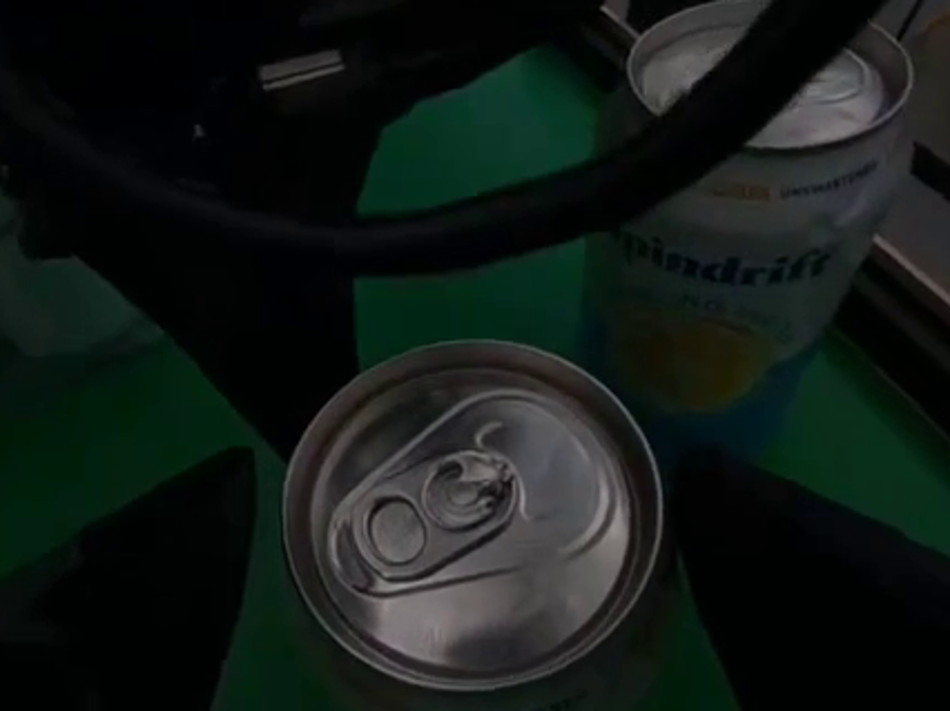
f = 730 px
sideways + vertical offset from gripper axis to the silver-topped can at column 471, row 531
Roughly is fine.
3 mm to the right / 5 mm down

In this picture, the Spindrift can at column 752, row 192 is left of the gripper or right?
right

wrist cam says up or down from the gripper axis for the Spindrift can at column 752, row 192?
up

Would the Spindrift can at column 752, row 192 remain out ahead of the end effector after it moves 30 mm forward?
yes

